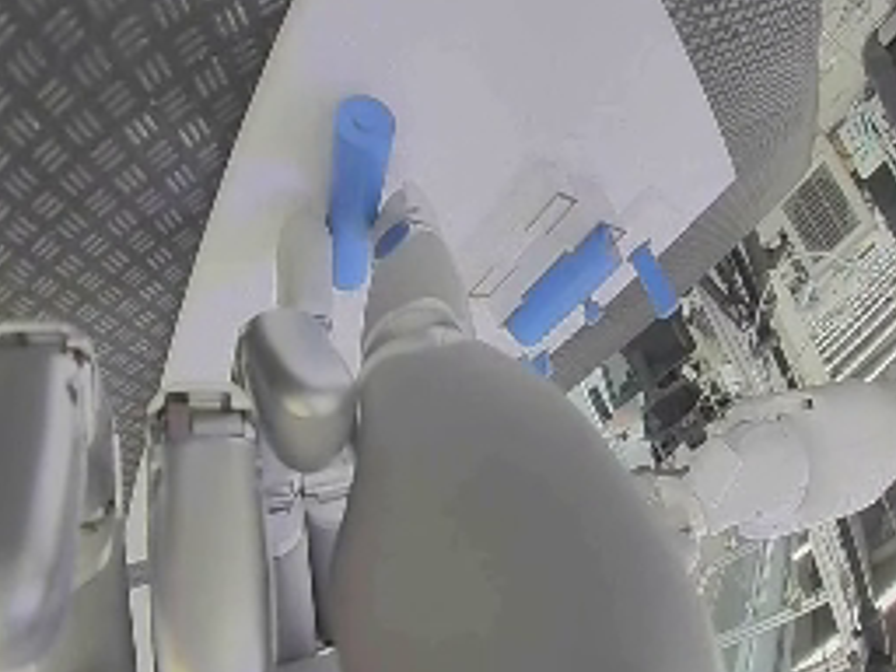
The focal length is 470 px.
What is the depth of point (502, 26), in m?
0.108
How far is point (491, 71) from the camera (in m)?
0.119
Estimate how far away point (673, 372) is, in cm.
172.6
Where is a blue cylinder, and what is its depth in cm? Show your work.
Pixel: (593, 260)
Edges: (516, 336), (617, 234)
Apparent size = sqrt((617 - 516)^2 + (336 - 234)^2) = 144 px
True size ≈ 6.3 cm
Depth = focal length * true size / apparent size = 470 * 6.3 / 144 = 20.6 cm
